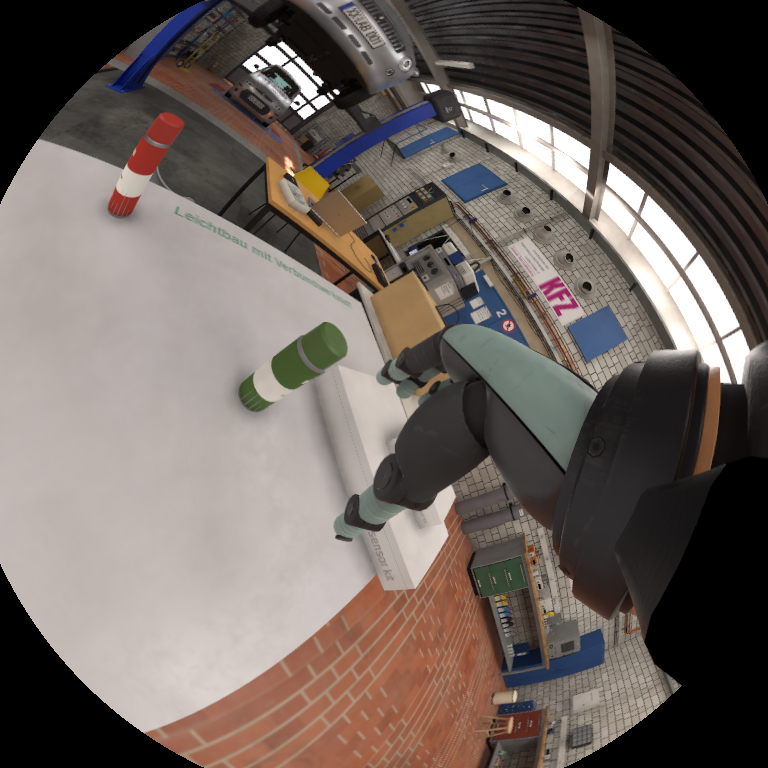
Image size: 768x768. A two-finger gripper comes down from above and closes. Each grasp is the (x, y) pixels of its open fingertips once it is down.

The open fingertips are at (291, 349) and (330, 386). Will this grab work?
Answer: No

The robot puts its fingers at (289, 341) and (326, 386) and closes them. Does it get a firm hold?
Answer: No

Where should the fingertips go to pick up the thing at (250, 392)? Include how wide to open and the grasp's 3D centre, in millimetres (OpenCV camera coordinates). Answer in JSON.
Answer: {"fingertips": [[304, 326], [334, 371]], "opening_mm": 79, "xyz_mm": [-94, -50, 363]}

